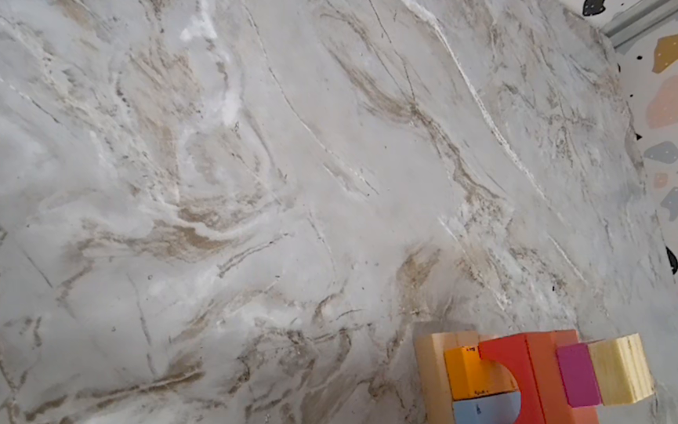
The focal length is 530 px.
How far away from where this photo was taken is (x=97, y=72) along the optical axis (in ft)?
0.81

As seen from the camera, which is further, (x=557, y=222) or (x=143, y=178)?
(x=557, y=222)

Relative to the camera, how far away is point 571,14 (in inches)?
29.22

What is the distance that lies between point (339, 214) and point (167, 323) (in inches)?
5.39

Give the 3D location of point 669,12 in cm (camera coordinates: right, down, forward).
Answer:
(41.3, -22.5, 82.5)

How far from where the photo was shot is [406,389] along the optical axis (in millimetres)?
322

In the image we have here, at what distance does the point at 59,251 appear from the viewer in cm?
20.4

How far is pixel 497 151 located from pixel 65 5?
363mm

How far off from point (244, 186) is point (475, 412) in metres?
0.18

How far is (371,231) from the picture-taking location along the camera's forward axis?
34.8cm

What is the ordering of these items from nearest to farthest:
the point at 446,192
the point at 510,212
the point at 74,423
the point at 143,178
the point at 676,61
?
1. the point at 74,423
2. the point at 143,178
3. the point at 446,192
4. the point at 510,212
5. the point at 676,61

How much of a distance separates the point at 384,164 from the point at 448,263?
0.08 metres

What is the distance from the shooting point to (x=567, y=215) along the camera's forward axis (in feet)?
1.84

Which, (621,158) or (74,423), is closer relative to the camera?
(74,423)

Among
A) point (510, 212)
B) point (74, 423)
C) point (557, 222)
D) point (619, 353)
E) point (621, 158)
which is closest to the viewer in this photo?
point (74, 423)

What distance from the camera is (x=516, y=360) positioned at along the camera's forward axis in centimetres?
31.3

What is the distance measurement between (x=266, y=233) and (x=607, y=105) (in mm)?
581

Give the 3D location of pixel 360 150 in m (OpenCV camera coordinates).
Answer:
(0.011, -0.034, 0.367)

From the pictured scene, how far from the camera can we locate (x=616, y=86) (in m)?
0.79

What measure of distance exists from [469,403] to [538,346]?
1.91 inches

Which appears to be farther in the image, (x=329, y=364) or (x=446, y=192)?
(x=446, y=192)

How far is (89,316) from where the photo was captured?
203 mm

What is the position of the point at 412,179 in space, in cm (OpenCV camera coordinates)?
(4.8, -1.7, 39.8)
